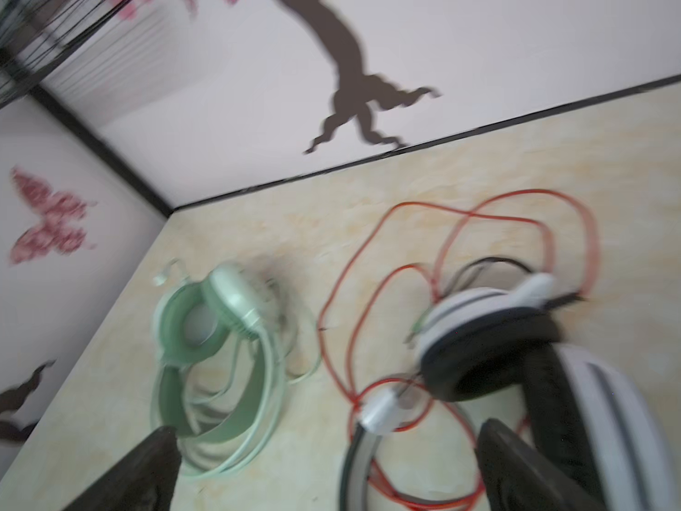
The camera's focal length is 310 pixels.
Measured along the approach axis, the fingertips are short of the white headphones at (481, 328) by 9.7cm.
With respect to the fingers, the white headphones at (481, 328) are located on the right.
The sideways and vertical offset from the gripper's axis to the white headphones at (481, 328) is 10.2cm right and 3.9cm down.
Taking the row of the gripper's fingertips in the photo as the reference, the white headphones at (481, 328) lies above it.
